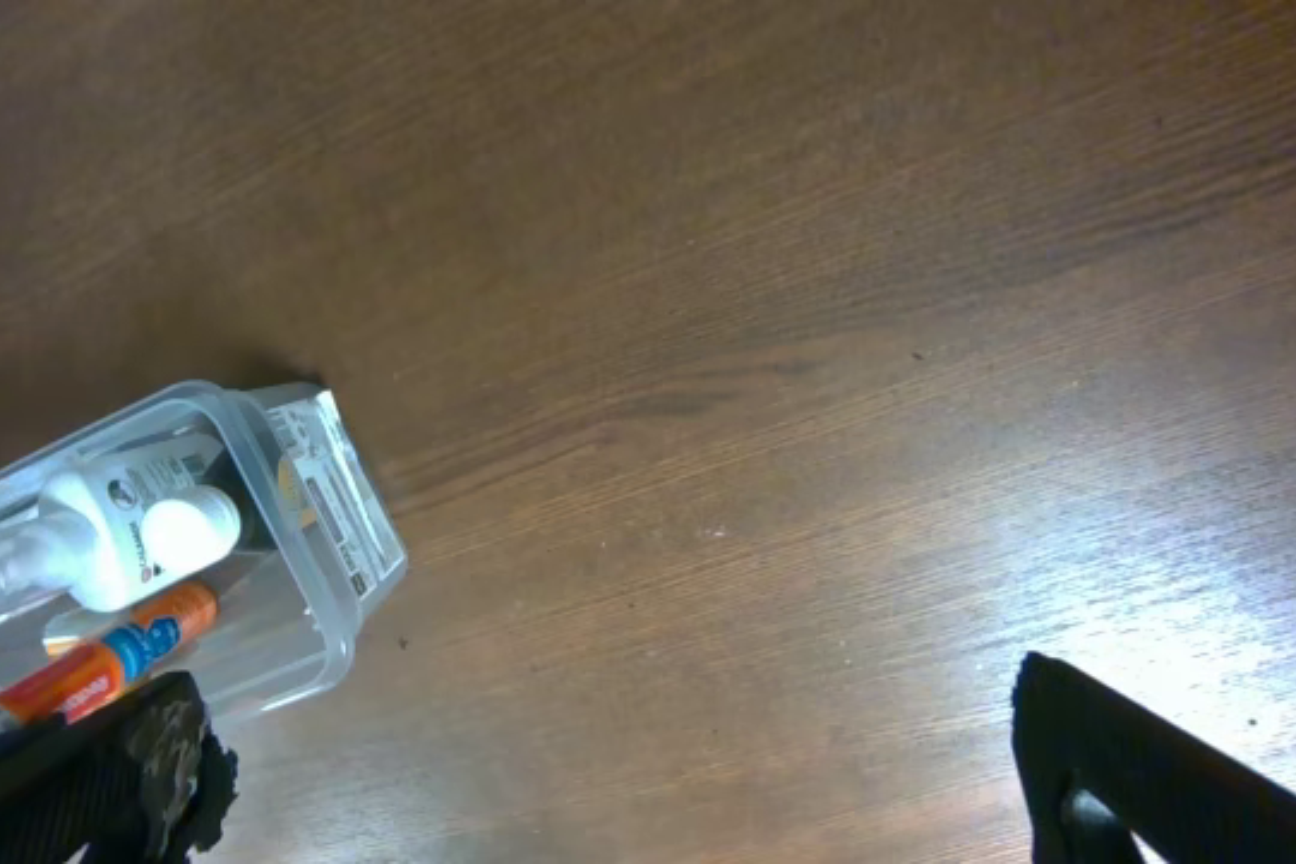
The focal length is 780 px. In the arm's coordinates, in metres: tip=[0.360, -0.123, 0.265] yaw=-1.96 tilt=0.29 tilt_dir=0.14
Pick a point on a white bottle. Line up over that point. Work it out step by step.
White bottle: pixel (97, 553)
Where the gripper would land: (673, 401)
Gap right in the picture ≈ -0.221 m
Gap up in the picture ≈ -0.052 m
Picture right, in the arm's axes = (cos(yaw), sin(yaw)) = (cos(-1.96), sin(-1.96)) = (-0.379, -0.925)
Picture up, in the arm's axes = (-sin(yaw), cos(yaw)) = (0.925, -0.379)
Move = gap right × picture right + gap up × picture up = -0.221 × (-0.379, -0.925) + (-0.052) × (0.925, -0.379) = (0.036, 0.224) m
Goal = tip + move = (0.360, -0.123) + (0.036, 0.224) = (0.396, 0.101) m
Distance to move = √(0.036² + 0.224²) = 0.227 m
Lined up before the move (within 0.02 m)? 0.227 ≥ 0.02, so no
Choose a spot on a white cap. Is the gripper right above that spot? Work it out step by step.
White cap: pixel (193, 524)
Where the gripper would land: (673, 401)
Gap right in the picture ≈ -0.170 m
Gap up in the picture ≈ -0.034 m
Picture right, in the arm's axes = (cos(yaw), sin(yaw)) = (cos(-1.96), sin(-1.96)) = (-0.379, -0.925)
Picture up, in the arm's axes = (-sin(yaw), cos(yaw)) = (0.925, -0.379)
Move = gap right × picture right + gap up × picture up = -0.170 × (-0.379, -0.925) + (-0.034) × (0.925, -0.379) = (0.033, 0.170) m
Goal = tip + move = (0.360, -0.123) + (0.033, 0.170) = (0.393, 0.047) m
Distance to move = √(0.033² + 0.170²) = 0.173 m
Lined up (within 0.02 m)? 0.173 ≥ 0.02, so no
